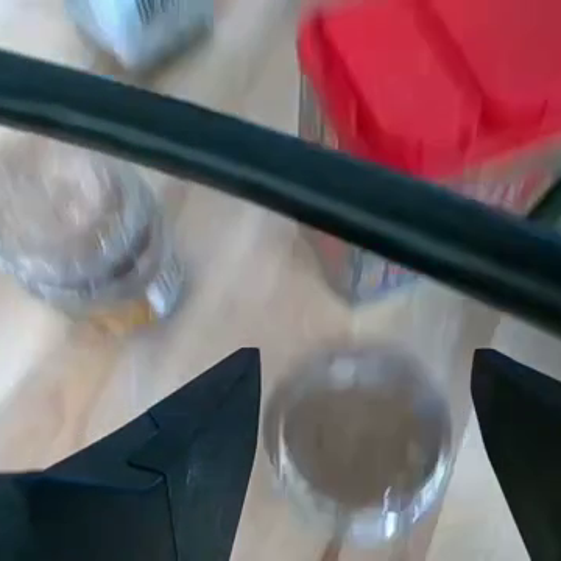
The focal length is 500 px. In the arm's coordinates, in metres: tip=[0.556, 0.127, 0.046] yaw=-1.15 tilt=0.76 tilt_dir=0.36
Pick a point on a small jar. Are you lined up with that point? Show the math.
Small jar: pixel (72, 234)
Spot straight below the gripper: (349, 406)
Error right in the image ≈ -0.067 m
Error up in the image ≈ 0.028 m
Image right, in the arm's axes = (cos(yaw), sin(yaw)) = (cos(-1.15), sin(-1.15)) = (0.408, -0.913)
Image up, in the arm's axes = (-sin(yaw), cos(yaw)) = (0.913, 0.408)
Move = error right × image right + error up × image up = -0.067 × (0.408, -0.913) + 0.028 × (0.913, 0.408) = (-0.002, 0.073) m
New position = tip + move = (0.556, 0.127) + (-0.002, 0.073) = (0.554, 0.200) m
Distance to move = √((-0.002)² + 0.073²) = 0.073 m
Lined up (within 0.02 m)? 0.073 ≥ 0.02, so no
